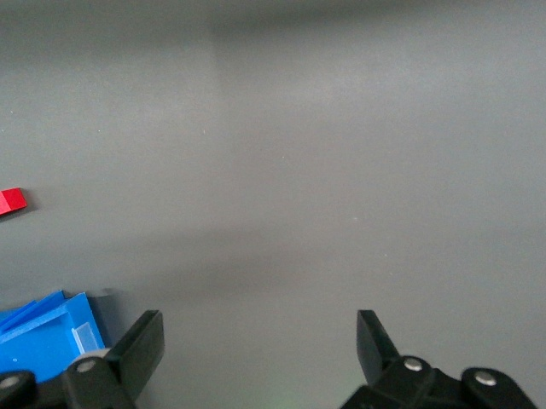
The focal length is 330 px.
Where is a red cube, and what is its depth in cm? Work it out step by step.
Position in the image: (12, 200)
Endpoints: (7, 190), (14, 211)
Size in the image = √((14 - 7)² + (211 - 190)²) = 22 px
Physical size ≈ 3.7 cm
Depth = focal length × physical size / size in the image = 330 × 3.7 / 22 = 55.5 cm
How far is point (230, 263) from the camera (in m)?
0.593
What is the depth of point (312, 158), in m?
0.546
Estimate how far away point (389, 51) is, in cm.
50.5
